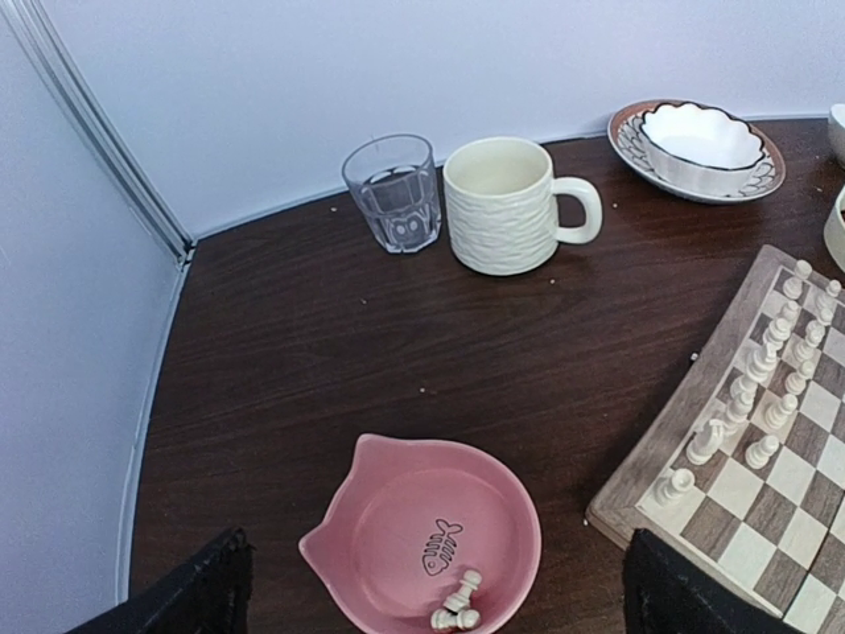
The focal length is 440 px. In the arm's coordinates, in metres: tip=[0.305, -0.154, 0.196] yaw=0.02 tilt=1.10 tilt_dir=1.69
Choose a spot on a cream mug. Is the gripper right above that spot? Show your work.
Cream mug: pixel (502, 205)
Where the gripper would land: (490, 599)
Error right in the image ≈ 0.029 m
Error up in the image ≈ 0.257 m
Image right, in the arm's axes = (cos(yaw), sin(yaw)) = (cos(0.02), sin(0.02)) = (1.000, 0.020)
Image up, in the arm's axes = (-sin(yaw), cos(yaw)) = (-0.020, 1.000)
Move = error right * image right + error up * image up = 0.029 * (1.000, 0.020) + 0.257 * (-0.020, 1.000) = (0.024, 0.258) m
New position = tip + move = (0.305, -0.154) + (0.024, 0.258) = (0.329, 0.104) m
Length of the move = sqrt(0.024^2 + 0.258^2) = 0.259 m
Lined up (within 0.02 m)? 0.259 >= 0.02, so no
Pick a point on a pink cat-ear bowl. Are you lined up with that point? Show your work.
Pink cat-ear bowl: pixel (396, 509)
Where the gripper would land: (490, 599)
Error right in the image ≈ -0.060 m
Error up in the image ≈ 0.060 m
Image right, in the arm's axes = (cos(yaw), sin(yaw)) = (cos(0.02), sin(0.02)) = (1.000, 0.020)
Image up, in the arm's axes = (-sin(yaw), cos(yaw)) = (-0.020, 1.000)
Move = error right * image right + error up * image up = -0.060 * (1.000, 0.020) + 0.060 * (-0.020, 1.000) = (-0.061, 0.059) m
New position = tip + move = (0.305, -0.154) + (-0.061, 0.059) = (0.244, -0.095) m
Length of the move = sqrt((-0.061)^2 + 0.059^2) = 0.085 m
Lined up (within 0.02 m)? 0.085 >= 0.02, so no
